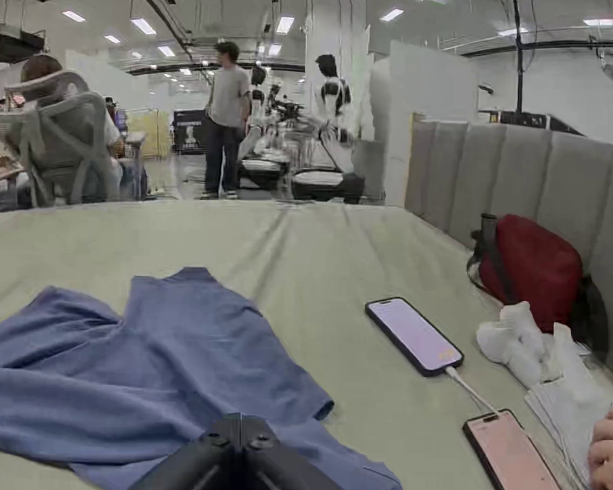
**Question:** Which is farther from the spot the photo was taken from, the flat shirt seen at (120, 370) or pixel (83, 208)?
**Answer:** pixel (83, 208)

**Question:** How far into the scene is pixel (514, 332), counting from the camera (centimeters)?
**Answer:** 39.3 centimeters

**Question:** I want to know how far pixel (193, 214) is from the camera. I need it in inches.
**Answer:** 34.7 inches

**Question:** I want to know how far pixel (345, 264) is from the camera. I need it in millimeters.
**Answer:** 624 millimeters

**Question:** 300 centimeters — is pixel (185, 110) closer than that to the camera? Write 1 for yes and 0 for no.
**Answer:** 0

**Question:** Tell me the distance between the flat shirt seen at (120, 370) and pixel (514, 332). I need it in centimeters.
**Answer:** 53.2 centimeters

